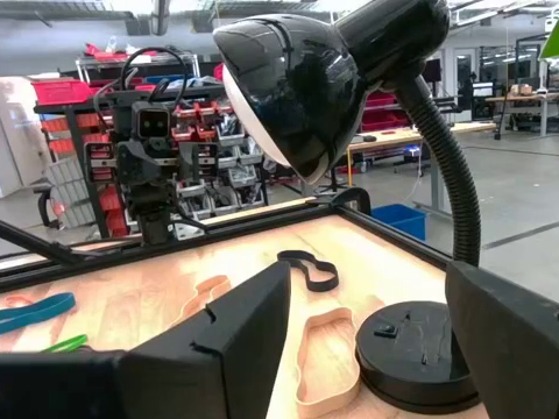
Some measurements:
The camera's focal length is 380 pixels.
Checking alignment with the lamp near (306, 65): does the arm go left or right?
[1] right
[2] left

[2]

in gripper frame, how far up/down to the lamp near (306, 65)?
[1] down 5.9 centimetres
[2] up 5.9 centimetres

[2]

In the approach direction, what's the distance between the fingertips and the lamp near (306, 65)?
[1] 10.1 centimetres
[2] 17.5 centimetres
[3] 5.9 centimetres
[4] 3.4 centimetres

[2]

